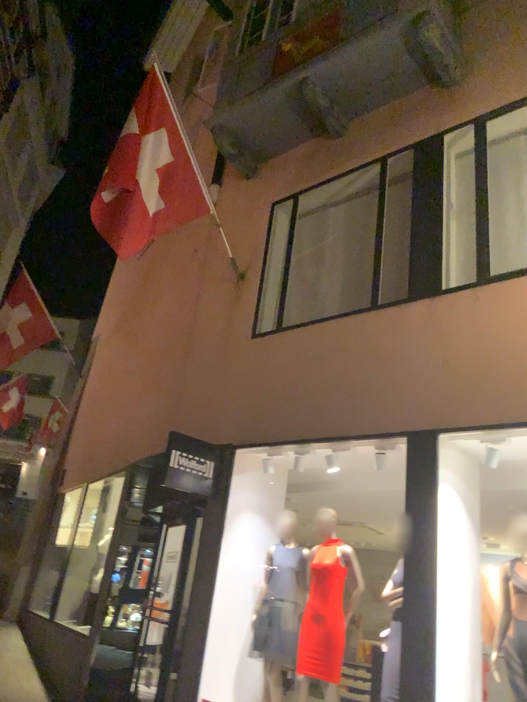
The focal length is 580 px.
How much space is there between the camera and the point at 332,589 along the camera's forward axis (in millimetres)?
4352

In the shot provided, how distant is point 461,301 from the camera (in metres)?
4.35

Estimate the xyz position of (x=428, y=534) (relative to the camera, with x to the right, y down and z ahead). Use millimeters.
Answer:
(1093, 1262, 3855)

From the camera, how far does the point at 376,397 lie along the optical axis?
14.7ft

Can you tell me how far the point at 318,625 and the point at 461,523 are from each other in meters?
1.31

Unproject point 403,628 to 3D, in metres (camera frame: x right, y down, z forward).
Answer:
(0.88, 1.78, 3.66)

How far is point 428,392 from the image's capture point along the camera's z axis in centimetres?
422

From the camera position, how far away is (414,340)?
4453mm

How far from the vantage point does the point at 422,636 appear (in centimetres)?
358

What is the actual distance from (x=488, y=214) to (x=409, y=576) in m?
2.71

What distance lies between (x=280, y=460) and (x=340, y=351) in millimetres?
1066

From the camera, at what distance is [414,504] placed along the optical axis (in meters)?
3.97

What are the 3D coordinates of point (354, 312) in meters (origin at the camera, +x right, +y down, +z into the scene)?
(0.78, -0.27, 4.99)

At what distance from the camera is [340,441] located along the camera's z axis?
457 cm

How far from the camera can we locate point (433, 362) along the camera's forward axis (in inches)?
168
